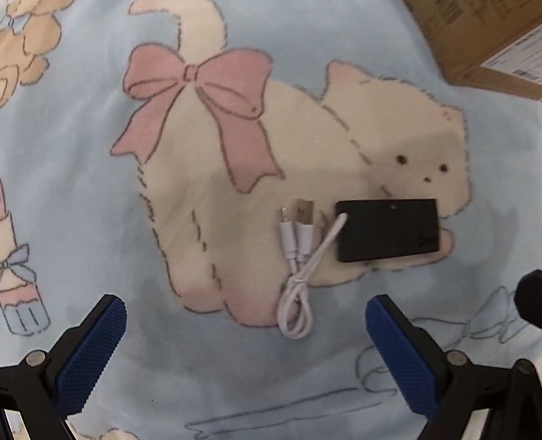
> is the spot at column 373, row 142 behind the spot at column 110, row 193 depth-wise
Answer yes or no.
Yes
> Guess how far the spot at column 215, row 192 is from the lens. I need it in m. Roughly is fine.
0.14
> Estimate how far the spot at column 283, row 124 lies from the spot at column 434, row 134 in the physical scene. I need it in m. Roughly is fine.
0.11
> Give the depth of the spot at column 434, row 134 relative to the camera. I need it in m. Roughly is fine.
0.17
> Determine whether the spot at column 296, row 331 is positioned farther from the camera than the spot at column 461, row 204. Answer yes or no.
No
